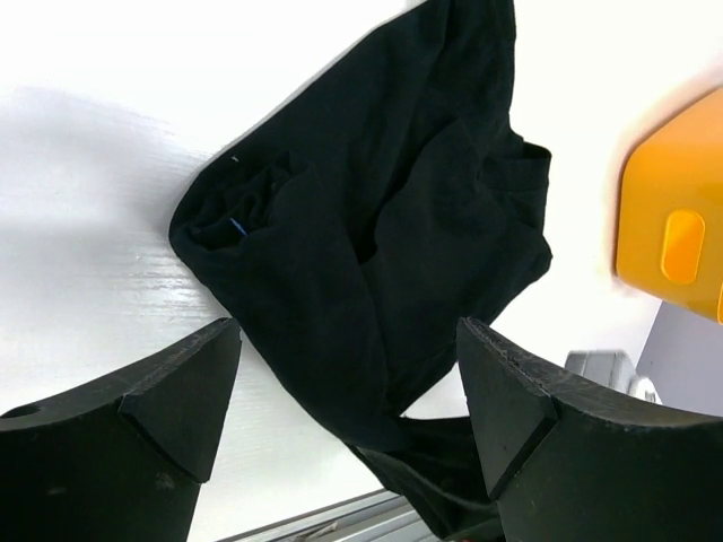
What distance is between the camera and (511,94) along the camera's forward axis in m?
0.316

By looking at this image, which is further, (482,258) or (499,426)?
(482,258)

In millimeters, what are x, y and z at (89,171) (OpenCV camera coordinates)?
(-118, -46, 188)

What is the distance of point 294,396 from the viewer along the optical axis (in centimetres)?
25.9

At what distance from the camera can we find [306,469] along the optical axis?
1.062ft

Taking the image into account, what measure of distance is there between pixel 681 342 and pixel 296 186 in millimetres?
742

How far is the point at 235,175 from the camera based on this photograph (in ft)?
0.739

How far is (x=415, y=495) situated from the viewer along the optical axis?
276 millimetres

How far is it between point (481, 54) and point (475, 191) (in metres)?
0.090

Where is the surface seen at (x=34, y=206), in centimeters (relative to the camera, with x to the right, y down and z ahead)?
(-13.6, -2.9, 18.0)

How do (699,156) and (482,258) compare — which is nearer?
(482,258)

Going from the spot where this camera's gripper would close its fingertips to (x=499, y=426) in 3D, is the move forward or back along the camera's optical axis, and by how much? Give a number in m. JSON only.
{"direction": "back", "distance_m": 0.044}

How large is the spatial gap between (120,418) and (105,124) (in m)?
0.155

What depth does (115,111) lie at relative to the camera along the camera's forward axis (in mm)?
187

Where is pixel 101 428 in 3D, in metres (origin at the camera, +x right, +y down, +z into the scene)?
(-0.044, 0.025, 0.073)

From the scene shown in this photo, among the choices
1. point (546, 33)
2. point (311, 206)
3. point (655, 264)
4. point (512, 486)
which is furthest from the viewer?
point (655, 264)

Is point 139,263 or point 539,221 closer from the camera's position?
point 139,263

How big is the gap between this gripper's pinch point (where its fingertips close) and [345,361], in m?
0.126

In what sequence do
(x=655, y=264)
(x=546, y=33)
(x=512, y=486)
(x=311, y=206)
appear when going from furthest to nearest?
(x=655, y=264)
(x=546, y=33)
(x=311, y=206)
(x=512, y=486)

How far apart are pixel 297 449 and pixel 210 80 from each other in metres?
0.241

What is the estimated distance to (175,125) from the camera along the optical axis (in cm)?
20.2

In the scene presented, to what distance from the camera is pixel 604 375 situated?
178mm

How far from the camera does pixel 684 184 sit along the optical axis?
424mm

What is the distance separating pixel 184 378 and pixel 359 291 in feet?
0.562

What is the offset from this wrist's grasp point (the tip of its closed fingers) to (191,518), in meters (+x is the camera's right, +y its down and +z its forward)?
(-0.037, 0.044, -0.040)

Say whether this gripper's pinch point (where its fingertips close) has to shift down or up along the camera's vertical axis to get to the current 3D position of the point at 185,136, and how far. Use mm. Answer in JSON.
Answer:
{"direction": "up", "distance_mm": 83}

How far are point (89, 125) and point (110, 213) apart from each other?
0.038 m
